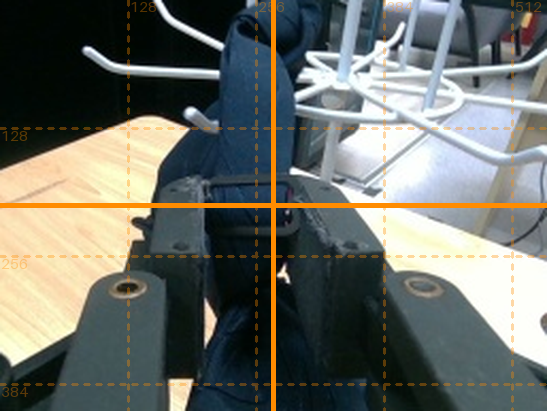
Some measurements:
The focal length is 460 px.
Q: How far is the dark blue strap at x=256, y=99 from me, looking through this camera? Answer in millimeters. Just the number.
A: 127
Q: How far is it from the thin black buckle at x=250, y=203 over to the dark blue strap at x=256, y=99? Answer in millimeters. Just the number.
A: 33
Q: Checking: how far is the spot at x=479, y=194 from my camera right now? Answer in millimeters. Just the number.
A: 1836
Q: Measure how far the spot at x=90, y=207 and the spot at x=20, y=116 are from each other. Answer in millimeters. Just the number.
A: 765
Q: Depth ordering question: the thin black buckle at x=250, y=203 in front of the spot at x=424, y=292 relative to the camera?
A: Nope
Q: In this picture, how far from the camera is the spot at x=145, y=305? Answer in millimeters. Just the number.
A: 65
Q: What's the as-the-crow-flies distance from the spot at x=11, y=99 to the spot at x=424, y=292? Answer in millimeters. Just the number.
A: 1165
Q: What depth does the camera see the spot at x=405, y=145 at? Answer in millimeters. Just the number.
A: 2157
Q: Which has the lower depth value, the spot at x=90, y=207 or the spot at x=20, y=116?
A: spot at x=90, y=207
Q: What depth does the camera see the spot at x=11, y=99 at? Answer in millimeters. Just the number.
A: 1012
